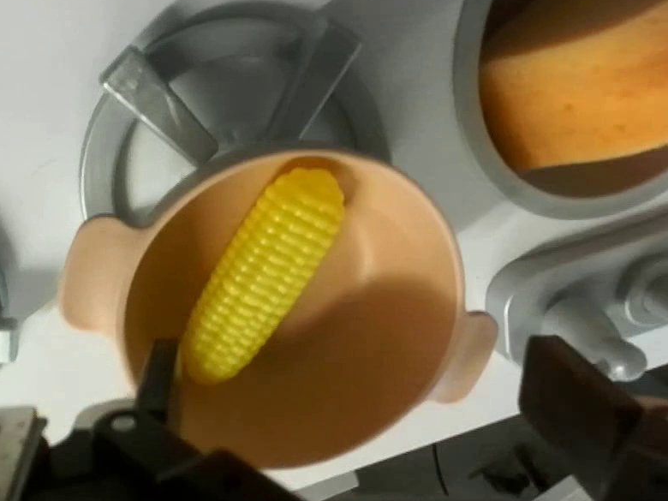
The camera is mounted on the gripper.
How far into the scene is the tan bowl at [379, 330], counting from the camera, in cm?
24.5 centimeters.
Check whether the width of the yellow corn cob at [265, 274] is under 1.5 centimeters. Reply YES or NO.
NO.
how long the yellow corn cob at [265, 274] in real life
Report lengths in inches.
3.6 inches.
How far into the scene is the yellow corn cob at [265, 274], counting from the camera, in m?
0.215 meters.
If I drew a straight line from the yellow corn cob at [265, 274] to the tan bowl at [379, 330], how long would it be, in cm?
5.9 centimeters.
